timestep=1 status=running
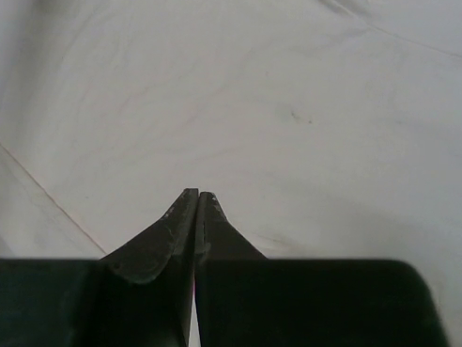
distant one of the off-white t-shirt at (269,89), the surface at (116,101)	surface at (116,101)
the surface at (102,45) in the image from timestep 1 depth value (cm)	41
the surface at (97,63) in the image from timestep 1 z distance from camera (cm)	41
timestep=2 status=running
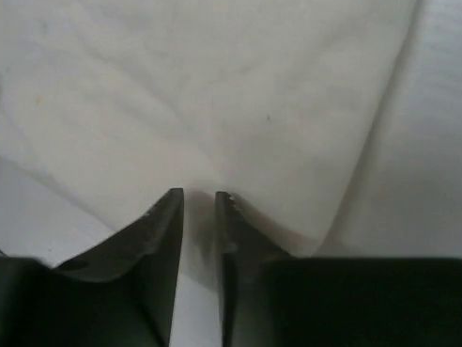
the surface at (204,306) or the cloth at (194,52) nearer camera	cloth at (194,52)
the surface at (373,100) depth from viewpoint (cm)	13
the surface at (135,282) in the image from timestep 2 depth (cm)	8
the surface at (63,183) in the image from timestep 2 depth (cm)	22
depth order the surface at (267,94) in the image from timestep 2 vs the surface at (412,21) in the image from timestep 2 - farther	surface at (267,94) in the image from timestep 2
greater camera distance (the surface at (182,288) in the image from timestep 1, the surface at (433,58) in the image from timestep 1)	surface at (433,58) in the image from timestep 1
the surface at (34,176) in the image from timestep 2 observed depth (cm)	23
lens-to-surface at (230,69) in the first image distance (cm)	31
